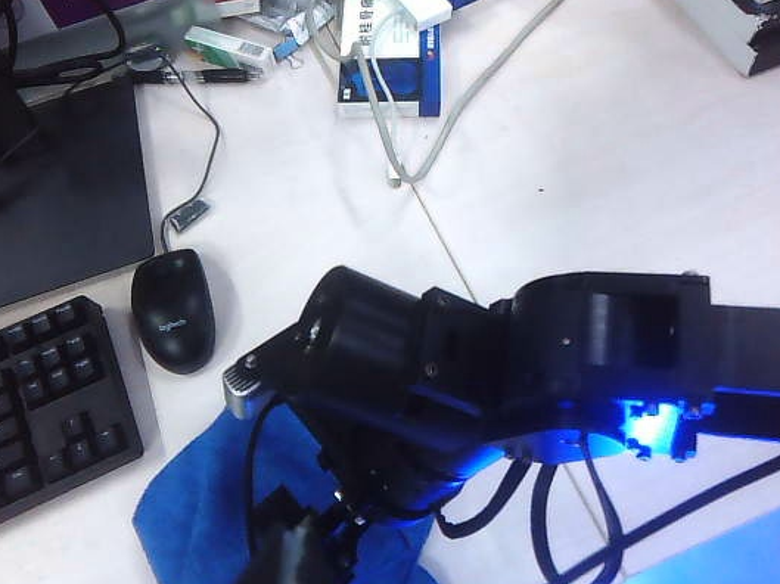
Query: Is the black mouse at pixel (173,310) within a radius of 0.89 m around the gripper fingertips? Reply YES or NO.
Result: YES
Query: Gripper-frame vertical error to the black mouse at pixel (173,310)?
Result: 0.203 m down
